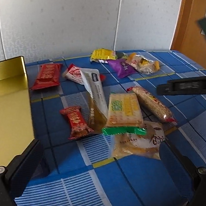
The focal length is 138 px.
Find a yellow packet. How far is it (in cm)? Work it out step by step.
Location: (103, 54)
Endpoints: (90, 55), (116, 55)
Apparent size = 116 - 90 = 26 px
Physical size: about 7.4 cm
Distance = focal length * physical size / apparent size = 138 * 7.4 / 26 = 39.3 cm
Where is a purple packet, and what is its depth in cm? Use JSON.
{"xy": [121, 67], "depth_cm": 32.7}
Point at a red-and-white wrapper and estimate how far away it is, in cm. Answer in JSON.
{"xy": [73, 73], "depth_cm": 30.6}
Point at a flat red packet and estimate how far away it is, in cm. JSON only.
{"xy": [47, 76], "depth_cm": 29.2}
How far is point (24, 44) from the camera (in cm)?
35.6
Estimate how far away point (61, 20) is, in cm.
36.2
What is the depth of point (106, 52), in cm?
38.2
